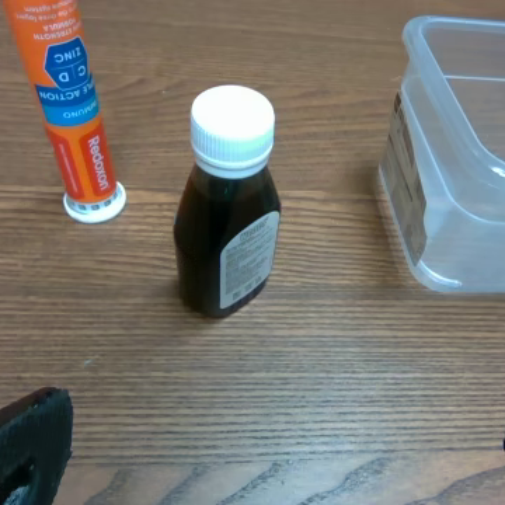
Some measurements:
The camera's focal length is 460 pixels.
### To keep a tool well away from the orange tube at 69,110, on which side of the white cap at 232,117 should it wait, right or left in the image?
(A) left
(B) right
(B)

### Would a block dropped immediately to the image-left of the white cap at 232,117 crowd the space between the white cap at 232,117 and the orange tube at 69,110?
(A) no
(B) yes
(B)

